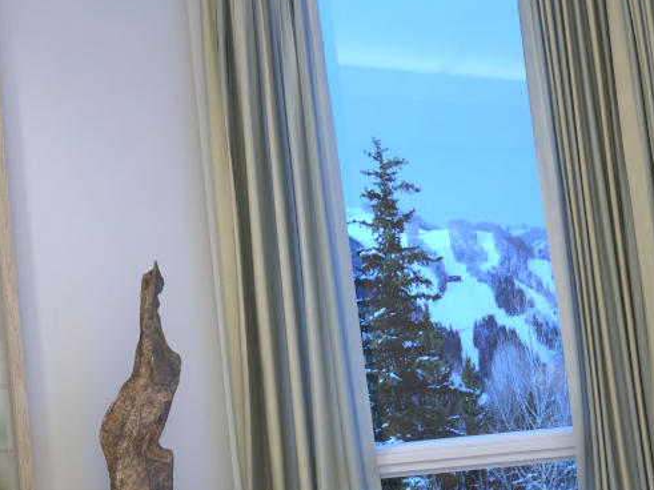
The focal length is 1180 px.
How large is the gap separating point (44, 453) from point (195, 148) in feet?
3.14

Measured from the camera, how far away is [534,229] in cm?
333

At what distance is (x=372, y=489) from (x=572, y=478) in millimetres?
557

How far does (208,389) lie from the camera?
338 cm

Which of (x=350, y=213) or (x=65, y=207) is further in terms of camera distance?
(x=350, y=213)

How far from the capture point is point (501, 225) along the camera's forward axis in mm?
3355

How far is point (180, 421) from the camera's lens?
10.9 ft

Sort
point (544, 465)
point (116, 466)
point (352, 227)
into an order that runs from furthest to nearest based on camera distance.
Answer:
point (352, 227) → point (544, 465) → point (116, 466)

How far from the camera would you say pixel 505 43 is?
11.1 feet

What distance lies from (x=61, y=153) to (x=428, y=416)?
4.08ft

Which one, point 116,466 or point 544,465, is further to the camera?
point 544,465

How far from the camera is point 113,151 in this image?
3326mm

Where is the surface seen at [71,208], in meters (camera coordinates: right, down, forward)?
(-0.68, -0.10, 3.24)

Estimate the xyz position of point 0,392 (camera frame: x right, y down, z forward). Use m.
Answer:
(-0.83, 0.38, 3.06)

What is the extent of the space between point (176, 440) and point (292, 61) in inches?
43.6

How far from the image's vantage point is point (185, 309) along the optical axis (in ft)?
11.1

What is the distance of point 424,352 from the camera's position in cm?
337

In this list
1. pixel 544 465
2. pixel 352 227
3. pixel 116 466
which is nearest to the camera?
pixel 116 466

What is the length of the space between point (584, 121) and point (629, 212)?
0.28m

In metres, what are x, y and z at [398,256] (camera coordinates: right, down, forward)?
(0.21, 0.03, 3.41)

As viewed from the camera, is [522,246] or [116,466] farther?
[522,246]

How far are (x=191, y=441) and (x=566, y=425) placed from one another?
3.47ft

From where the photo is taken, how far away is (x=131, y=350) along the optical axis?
3.27m
